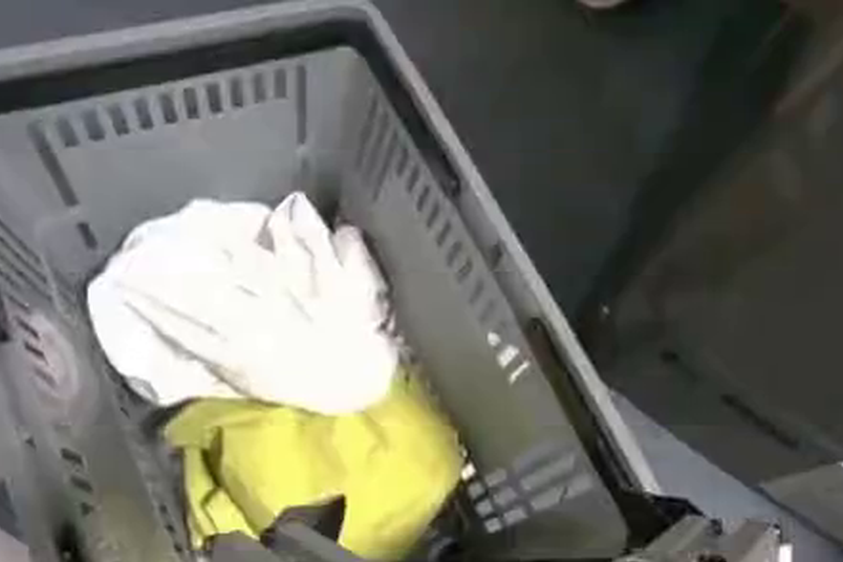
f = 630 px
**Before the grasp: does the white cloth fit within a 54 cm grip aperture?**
Yes.

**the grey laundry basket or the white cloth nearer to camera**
The grey laundry basket.

